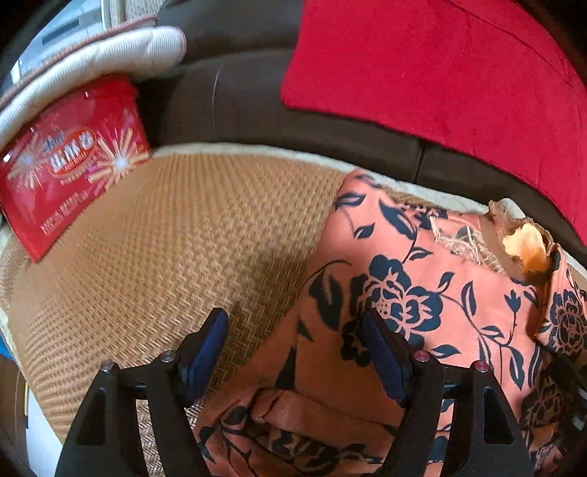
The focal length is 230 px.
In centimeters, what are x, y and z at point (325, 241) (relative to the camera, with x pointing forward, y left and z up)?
(14.5, -2.1, 0.7)

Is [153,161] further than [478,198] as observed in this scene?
Yes

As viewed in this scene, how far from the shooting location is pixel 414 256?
6.12 inches

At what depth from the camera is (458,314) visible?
5.05 inches

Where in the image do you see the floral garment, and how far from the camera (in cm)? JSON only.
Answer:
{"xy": [422, 305], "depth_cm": 13.4}

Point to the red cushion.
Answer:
(459, 73)

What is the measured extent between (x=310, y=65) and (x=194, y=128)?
21.1cm

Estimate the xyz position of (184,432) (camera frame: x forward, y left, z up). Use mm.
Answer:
(40, 29, -48)

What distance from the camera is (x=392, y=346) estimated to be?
78 mm

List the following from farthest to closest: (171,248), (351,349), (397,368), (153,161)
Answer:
(153,161) > (171,248) > (351,349) > (397,368)

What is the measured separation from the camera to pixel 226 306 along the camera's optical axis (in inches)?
5.67

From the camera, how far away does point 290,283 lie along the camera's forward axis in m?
0.155

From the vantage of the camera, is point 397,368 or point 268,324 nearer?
point 397,368

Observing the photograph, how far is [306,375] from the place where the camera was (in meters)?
0.099

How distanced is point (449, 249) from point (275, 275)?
0.150 meters

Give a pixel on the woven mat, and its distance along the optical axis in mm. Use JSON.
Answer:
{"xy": [165, 239], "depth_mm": 180}

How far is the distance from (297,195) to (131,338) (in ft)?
0.627

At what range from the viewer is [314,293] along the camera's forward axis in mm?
124

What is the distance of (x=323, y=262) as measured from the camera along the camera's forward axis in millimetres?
135

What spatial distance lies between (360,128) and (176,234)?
0.258 m
